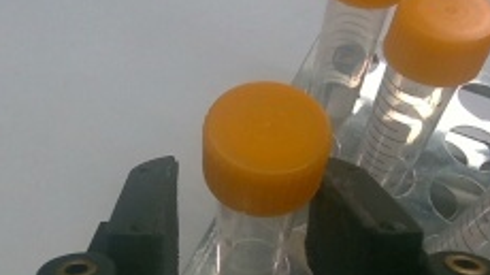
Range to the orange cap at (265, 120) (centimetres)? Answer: Depth: 7 centimetres.
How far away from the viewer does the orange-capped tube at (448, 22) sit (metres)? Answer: 0.09 metres, roughly.
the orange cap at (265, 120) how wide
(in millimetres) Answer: Something like 19 millimetres.
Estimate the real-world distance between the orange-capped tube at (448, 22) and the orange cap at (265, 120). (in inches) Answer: That's roughly 2 inches.
